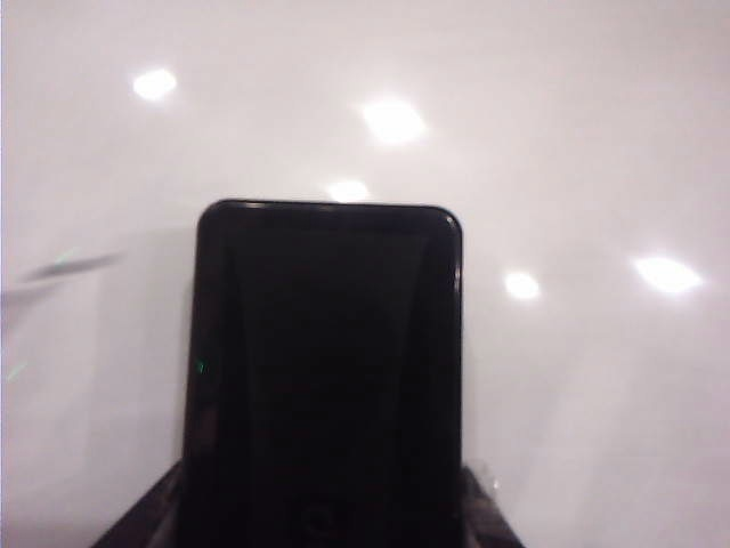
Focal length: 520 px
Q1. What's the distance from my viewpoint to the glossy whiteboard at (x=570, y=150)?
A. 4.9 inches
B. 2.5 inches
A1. A

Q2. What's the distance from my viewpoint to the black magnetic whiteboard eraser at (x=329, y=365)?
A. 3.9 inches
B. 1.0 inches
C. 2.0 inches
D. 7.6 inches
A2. A

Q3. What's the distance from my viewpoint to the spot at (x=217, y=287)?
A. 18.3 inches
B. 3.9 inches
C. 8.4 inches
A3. B

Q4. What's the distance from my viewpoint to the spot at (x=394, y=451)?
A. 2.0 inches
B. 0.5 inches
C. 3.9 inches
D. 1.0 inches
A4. C

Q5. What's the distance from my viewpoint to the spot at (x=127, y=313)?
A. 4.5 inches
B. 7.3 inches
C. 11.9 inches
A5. A

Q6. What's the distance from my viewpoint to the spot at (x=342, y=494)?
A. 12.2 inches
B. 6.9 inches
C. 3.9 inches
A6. C

